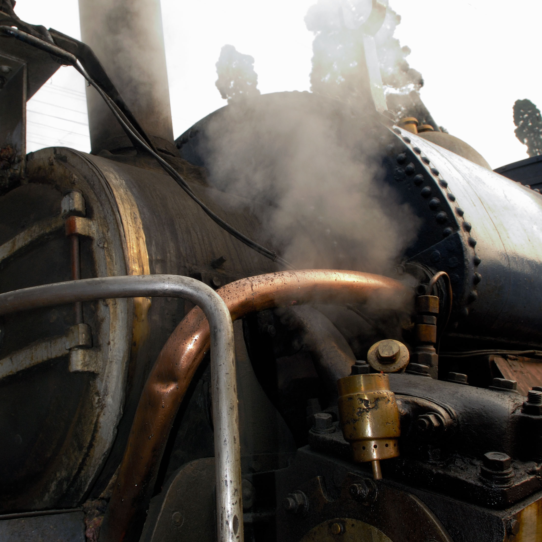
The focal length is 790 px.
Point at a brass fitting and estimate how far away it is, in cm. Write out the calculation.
Pixel: (369, 418)
Endpoints: (356, 366), (380, 479)
Size in the image = sqrt((380 - 356)^2 + (479 - 366)^2) = 116 px
Physical size ≈ 17.8 cm
Depth = focal length * physical size / size in the image = 790 * 17.8 / 116 = 121.2 cm
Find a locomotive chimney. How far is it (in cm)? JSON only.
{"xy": [120, 6], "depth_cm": 221.9}
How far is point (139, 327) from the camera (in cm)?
144.6
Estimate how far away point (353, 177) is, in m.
1.880
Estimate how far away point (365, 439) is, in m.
1.214
